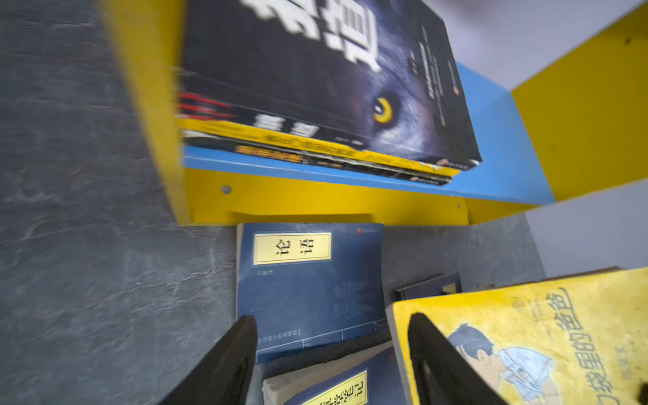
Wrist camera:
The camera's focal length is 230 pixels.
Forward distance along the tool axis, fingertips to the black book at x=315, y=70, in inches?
About 3.1 in
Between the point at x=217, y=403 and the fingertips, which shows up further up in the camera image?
The fingertips
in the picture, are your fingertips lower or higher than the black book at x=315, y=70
Lower
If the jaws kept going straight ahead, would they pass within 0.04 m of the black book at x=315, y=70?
No
